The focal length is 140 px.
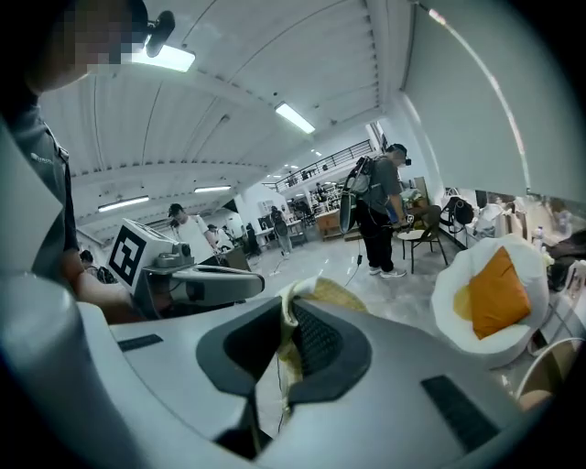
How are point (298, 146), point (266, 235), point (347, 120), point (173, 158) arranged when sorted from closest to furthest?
point (173, 158) < point (347, 120) < point (298, 146) < point (266, 235)

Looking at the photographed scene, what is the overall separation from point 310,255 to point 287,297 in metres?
3.182

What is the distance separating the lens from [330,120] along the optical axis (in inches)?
106.79

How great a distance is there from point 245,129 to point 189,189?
2.665m

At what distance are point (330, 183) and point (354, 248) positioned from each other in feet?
10.988

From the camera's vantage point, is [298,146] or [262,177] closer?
[298,146]

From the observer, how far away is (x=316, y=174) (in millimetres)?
5049

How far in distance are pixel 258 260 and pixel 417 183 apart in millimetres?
4488

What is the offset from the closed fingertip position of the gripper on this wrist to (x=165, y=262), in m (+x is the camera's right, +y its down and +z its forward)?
(-0.140, -0.016, 0.021)

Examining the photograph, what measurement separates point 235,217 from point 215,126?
3706mm

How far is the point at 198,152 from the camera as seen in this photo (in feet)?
7.513

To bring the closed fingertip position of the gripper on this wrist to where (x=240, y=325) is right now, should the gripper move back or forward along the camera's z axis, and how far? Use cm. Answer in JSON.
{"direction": "back", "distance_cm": 4.4}

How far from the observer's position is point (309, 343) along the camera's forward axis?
0.079 meters

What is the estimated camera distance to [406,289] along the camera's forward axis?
1150mm

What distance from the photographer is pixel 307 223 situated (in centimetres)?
484.1

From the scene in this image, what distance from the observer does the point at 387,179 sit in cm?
110.2

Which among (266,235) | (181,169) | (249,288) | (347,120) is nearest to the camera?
(249,288)

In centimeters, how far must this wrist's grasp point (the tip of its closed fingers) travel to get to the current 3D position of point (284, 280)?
248.2

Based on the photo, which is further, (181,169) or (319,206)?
(319,206)

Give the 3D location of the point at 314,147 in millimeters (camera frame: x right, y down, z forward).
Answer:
(626, -2251, 3468)

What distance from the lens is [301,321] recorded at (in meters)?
0.090

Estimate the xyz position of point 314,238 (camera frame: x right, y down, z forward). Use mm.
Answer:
(723, 260, 4361)

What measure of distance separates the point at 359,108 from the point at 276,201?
3789 mm

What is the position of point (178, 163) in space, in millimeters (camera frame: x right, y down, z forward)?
(-2314, -1365, 2224)

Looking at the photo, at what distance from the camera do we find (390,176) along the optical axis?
1083 millimetres

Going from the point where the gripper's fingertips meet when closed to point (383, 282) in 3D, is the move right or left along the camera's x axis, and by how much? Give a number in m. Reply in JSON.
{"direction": "right", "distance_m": 1.082}

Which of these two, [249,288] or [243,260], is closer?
[249,288]
